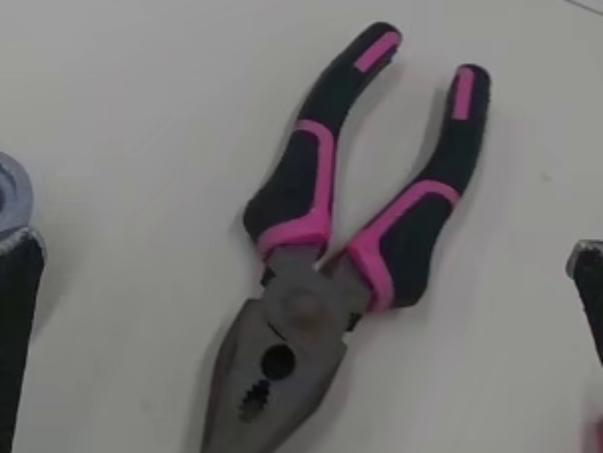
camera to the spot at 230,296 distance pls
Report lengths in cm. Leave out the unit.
19.5
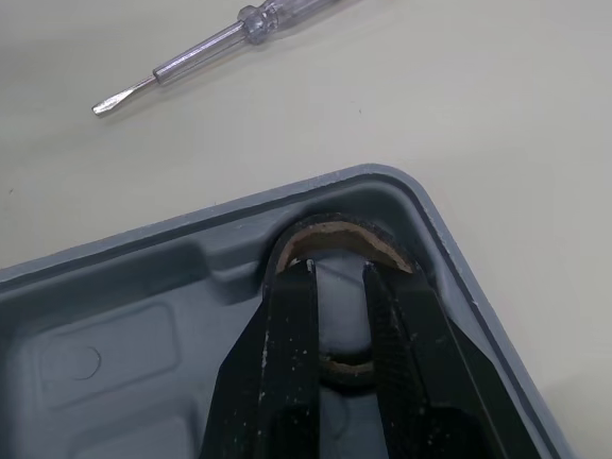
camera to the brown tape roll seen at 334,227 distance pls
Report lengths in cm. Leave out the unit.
10.6
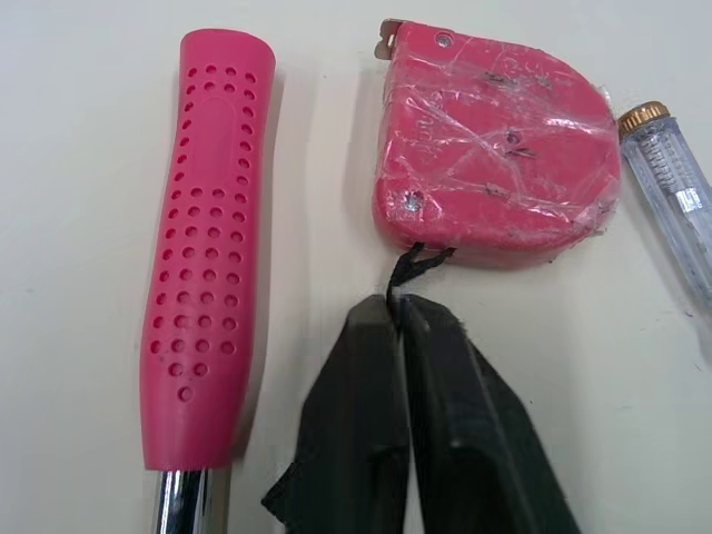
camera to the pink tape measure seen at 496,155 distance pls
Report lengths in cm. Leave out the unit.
10.4
